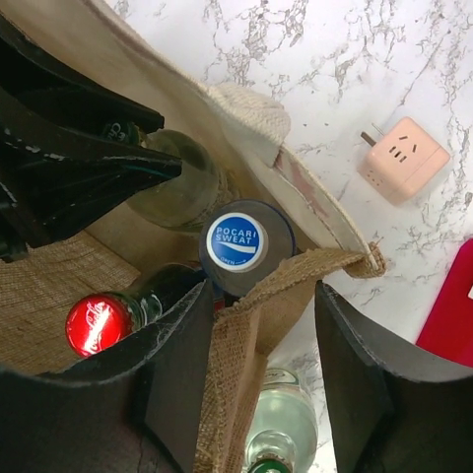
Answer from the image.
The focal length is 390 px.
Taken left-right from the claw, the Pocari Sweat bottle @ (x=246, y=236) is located 0.3 inches left.
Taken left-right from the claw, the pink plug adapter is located 4.8 inches right.
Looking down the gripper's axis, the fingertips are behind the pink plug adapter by 7.5 inches.
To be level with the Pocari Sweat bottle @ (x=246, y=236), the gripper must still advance 1.7 inches.
